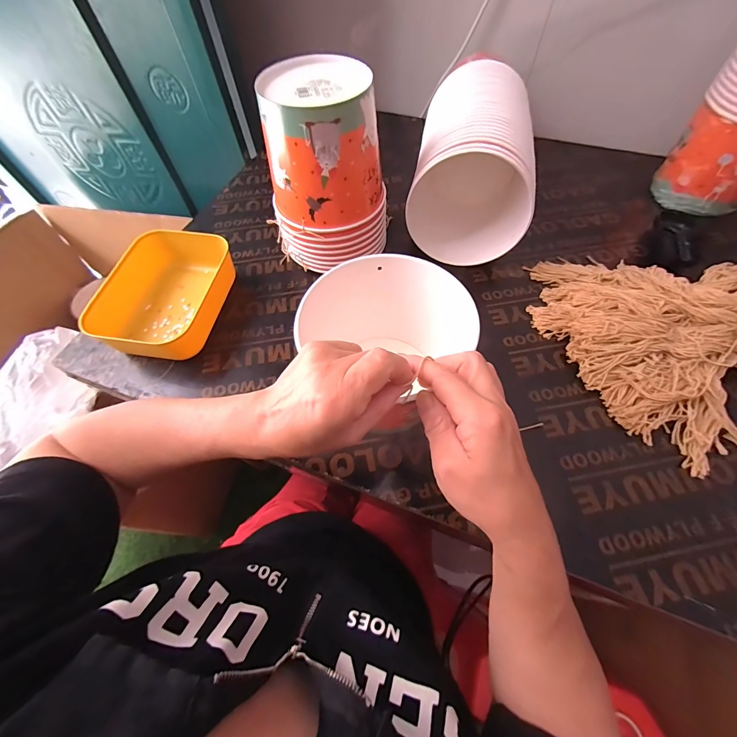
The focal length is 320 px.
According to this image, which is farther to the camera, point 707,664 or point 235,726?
point 707,664

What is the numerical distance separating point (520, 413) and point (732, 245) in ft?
1.614

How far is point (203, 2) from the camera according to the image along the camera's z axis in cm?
49.3

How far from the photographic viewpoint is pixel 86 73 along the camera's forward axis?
603 millimetres

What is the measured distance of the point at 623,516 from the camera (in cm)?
33.1

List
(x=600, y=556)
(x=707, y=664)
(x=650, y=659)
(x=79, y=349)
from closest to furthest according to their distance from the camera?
(x=600, y=556)
(x=79, y=349)
(x=707, y=664)
(x=650, y=659)

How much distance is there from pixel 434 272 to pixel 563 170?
0.513m

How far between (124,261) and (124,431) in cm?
30.3

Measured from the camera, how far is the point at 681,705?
52.9 centimetres

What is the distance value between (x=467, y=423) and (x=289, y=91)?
1.343 feet

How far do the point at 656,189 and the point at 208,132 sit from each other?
0.844 metres

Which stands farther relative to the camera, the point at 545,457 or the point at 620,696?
the point at 620,696

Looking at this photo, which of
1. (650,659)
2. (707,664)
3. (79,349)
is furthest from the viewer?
(650,659)

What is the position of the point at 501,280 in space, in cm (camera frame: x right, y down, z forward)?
(20.5, -13.6, 49.4)

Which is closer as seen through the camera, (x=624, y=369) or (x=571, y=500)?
(x=571, y=500)

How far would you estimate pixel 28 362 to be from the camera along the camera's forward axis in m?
0.505

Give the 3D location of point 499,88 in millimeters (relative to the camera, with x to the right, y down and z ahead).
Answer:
(183, -390, 449)

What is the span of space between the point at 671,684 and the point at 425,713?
2.201 feet

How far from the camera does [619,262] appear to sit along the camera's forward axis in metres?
0.496

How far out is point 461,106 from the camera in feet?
1.452

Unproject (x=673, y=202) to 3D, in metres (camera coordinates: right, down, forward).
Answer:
(0.524, -0.286, 0.554)

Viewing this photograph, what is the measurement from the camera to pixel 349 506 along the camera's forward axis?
626 mm

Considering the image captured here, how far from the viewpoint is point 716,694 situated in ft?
1.582
